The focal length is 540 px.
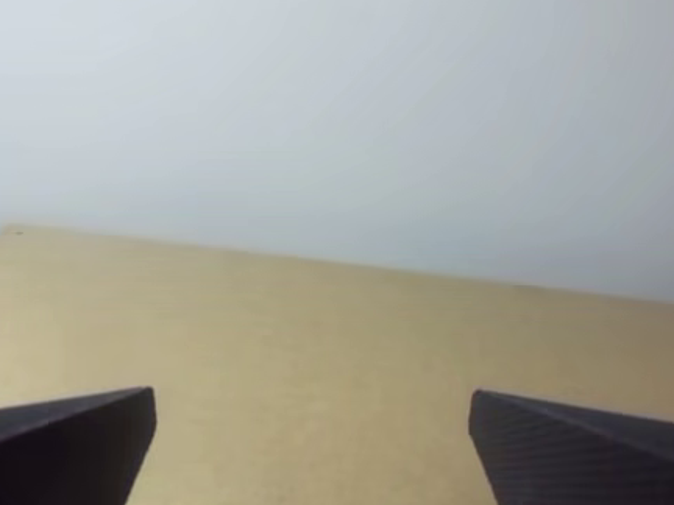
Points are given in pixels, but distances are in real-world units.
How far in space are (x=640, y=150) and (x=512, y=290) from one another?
0.330 meters

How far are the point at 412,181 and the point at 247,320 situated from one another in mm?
335

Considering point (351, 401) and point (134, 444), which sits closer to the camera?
point (134, 444)

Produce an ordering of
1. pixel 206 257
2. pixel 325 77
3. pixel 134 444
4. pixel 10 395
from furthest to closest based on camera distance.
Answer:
pixel 325 77
pixel 206 257
pixel 10 395
pixel 134 444

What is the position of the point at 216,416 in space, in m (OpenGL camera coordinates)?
(-0.068, -0.093, -0.289)

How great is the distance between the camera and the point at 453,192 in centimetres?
67.1

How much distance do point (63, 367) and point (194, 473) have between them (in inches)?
4.66

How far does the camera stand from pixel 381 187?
65.7cm

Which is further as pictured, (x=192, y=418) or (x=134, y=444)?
(x=192, y=418)

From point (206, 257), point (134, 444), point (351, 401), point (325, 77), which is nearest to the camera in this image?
point (134, 444)

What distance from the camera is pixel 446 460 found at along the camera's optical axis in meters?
0.287

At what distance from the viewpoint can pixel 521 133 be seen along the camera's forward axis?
0.652 m

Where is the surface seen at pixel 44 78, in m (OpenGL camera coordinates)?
(-0.359, 0.219, -0.572)

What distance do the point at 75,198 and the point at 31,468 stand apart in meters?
0.638

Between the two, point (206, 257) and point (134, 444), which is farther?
point (206, 257)

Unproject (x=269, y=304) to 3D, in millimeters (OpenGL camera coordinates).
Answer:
(-55, -42, -432)

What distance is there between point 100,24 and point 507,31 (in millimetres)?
491

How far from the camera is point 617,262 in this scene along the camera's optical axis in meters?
0.740

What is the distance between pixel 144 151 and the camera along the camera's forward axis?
61.2cm

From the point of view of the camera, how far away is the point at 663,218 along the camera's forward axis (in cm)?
72.6

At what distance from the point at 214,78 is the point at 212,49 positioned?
0.117 ft

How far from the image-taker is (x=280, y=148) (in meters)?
0.628

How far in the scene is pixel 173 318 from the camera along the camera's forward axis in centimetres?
38.2
